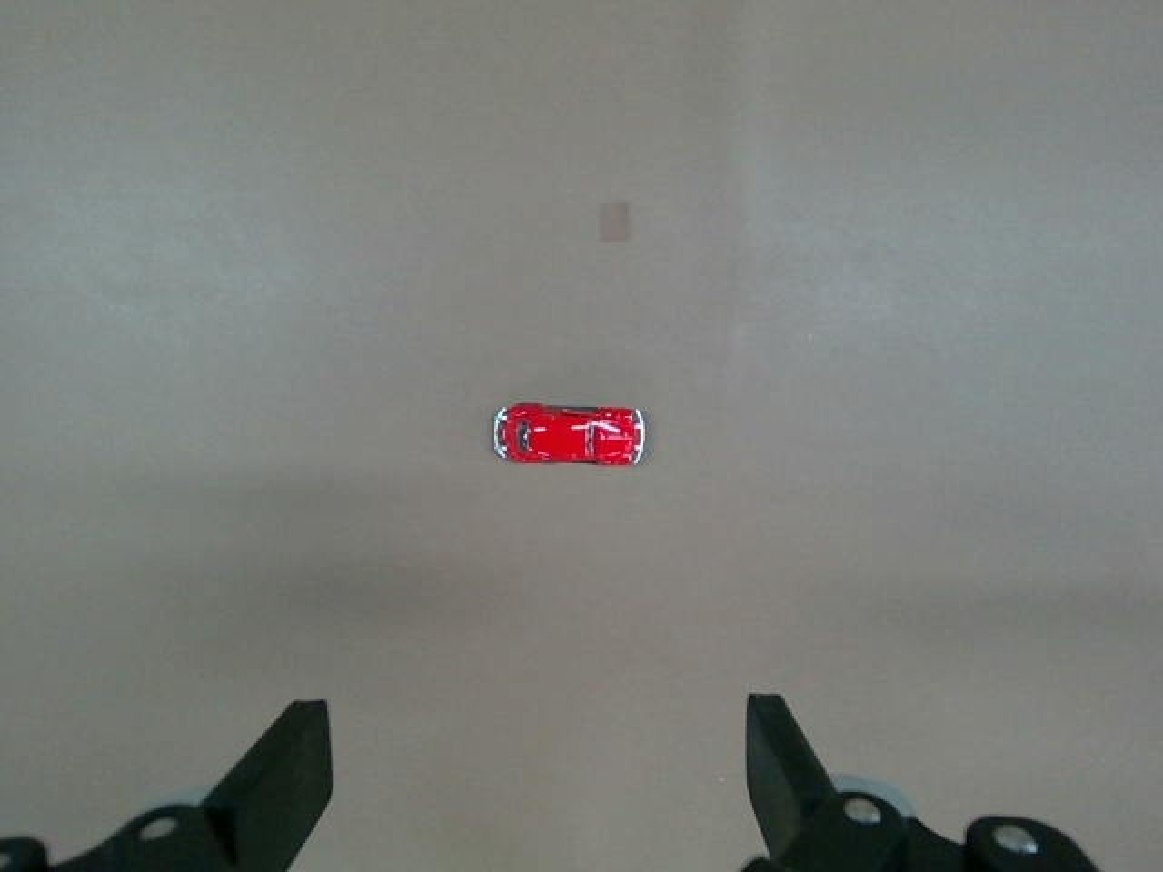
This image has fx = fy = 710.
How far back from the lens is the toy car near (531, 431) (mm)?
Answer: 533
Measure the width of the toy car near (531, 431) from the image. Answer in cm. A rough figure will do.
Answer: 4
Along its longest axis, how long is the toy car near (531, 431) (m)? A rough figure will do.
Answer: 0.11
